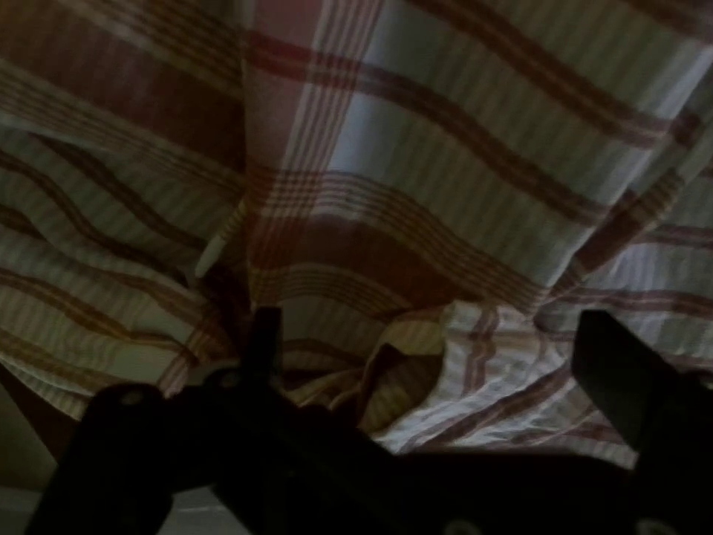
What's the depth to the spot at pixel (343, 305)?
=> approximately 23.4 cm
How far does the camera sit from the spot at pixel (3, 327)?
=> approximately 22.9 cm
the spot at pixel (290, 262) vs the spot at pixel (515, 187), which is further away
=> the spot at pixel (290, 262)
